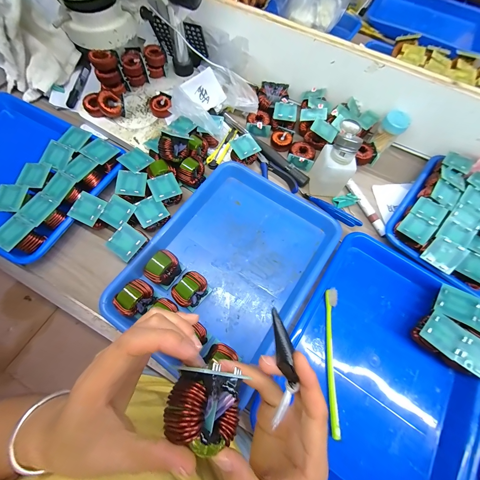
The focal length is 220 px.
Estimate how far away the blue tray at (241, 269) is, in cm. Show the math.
Edge pixels: (226, 162), (126, 329)
True size parallel to the image plane: about 31.5 cm
Size in pixels = sqrt((226 - 126)^2 + (329 - 162)^2) = 195 px
Distance = focal length * true size / size in pixels = 220 * 31.5 / 195 = 35.5 cm
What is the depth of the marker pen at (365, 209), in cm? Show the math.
Edge pixels: (348, 181), (385, 234)
True size parallel to the image plane: about 12.0 cm
Size in pixels = sqrt((385 - 348)^2 + (234 - 181)^2) = 65 px
Distance = focal length * true size / size in pixels = 220 * 12.0 / 65 = 40.6 cm
